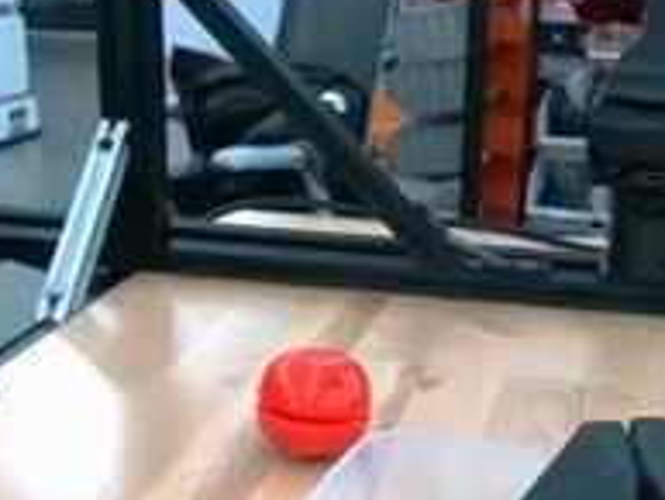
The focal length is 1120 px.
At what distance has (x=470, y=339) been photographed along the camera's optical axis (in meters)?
0.689

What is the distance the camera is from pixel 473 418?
0.579 metres

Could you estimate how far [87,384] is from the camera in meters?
0.624

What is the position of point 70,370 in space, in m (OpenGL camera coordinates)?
(-0.141, -0.067, -0.646)

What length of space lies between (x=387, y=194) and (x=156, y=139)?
165 millimetres

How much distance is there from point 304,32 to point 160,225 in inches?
66.89

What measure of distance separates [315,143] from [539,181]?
6.212 feet

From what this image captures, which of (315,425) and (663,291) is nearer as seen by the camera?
(315,425)

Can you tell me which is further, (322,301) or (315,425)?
(322,301)

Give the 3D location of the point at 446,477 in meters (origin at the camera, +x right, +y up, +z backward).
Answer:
(0.054, -0.105, -0.512)

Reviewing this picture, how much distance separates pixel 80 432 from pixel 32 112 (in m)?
4.530

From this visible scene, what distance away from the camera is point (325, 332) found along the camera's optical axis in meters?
0.697

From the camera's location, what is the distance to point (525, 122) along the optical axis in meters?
2.583

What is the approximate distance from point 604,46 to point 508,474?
1917 millimetres

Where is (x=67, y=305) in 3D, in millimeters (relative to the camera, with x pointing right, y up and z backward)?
(-161, -35, -727)

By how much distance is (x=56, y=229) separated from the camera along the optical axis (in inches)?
33.36

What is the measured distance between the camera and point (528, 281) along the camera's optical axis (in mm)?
750

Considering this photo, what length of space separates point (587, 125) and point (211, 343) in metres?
0.277

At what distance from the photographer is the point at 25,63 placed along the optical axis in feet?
16.238

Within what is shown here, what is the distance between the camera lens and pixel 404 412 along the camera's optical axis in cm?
58.5
